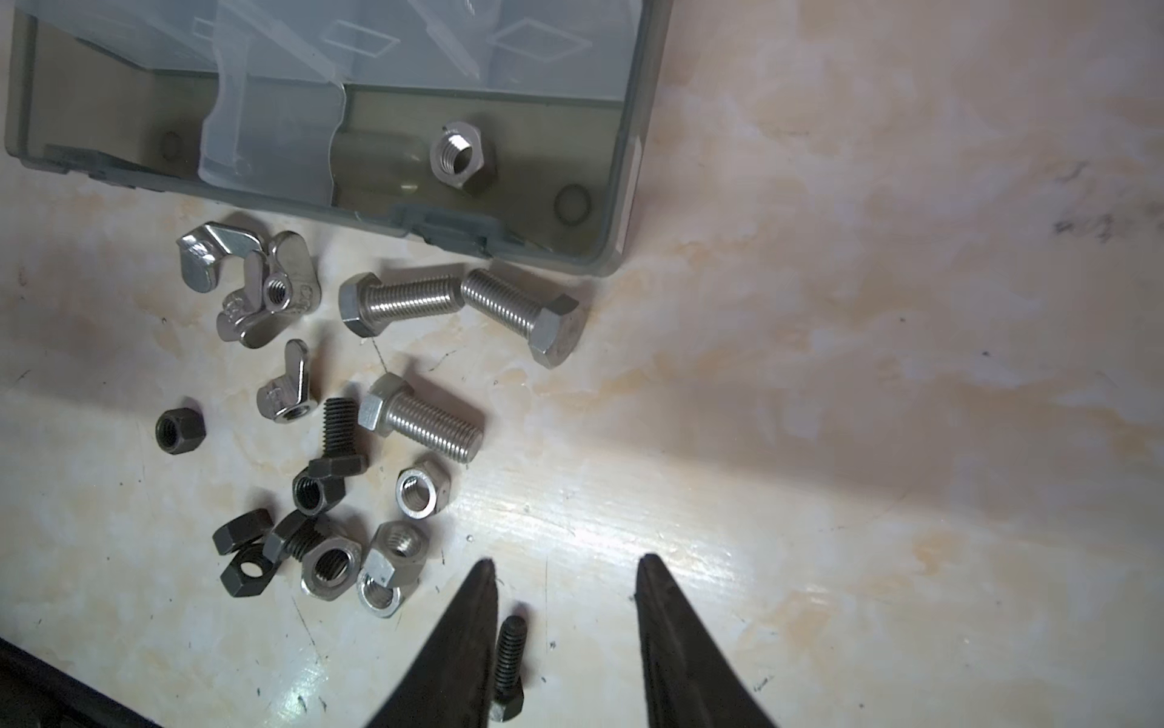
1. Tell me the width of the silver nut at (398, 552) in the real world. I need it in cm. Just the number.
2.4
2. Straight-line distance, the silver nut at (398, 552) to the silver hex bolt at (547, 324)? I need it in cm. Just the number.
12.5
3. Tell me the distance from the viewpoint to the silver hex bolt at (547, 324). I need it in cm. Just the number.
14.9
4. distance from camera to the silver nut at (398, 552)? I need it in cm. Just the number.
18.8
